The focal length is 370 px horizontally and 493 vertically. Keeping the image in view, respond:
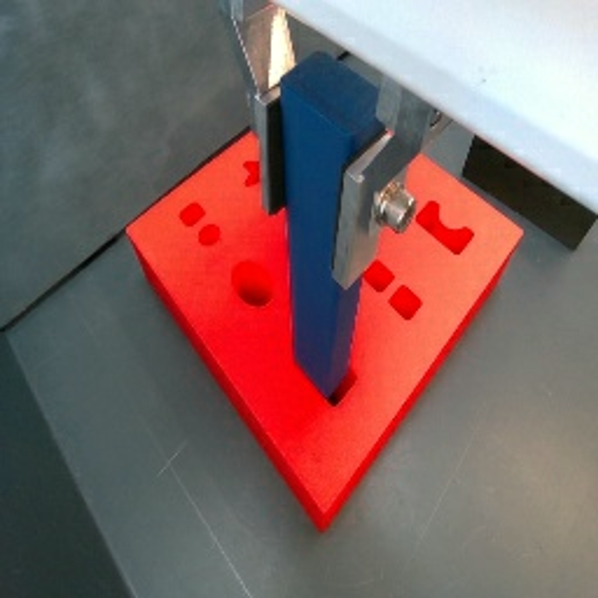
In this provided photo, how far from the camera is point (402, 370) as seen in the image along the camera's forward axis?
0.784 ft

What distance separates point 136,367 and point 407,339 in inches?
8.44

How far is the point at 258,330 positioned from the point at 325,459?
80 mm

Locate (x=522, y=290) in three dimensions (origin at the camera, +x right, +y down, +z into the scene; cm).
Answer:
(20.6, -0.7, 32.4)

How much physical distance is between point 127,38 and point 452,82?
0.383 meters

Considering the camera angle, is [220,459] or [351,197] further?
[220,459]

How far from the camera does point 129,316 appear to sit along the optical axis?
323 millimetres

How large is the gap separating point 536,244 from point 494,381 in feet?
0.430

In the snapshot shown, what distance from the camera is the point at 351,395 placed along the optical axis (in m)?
0.232

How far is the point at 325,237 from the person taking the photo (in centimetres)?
14.9

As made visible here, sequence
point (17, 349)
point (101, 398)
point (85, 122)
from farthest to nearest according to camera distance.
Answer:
point (85, 122), point (17, 349), point (101, 398)

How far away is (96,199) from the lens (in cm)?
34.9

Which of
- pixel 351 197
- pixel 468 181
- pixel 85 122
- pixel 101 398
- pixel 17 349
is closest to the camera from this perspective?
pixel 351 197

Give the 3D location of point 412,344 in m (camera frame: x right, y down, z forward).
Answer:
(0.081, 0.022, 0.247)

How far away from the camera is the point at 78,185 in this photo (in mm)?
341

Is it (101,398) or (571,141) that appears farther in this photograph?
(101,398)

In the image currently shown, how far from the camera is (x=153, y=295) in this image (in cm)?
33.3

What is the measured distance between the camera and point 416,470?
0.259 metres

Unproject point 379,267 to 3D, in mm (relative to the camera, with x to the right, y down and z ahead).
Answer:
(68, -20, 282)

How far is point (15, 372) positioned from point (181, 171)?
0.205 meters

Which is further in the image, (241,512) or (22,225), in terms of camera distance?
(22,225)

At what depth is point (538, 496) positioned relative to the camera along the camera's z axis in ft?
0.817

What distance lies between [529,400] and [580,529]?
6.9 cm
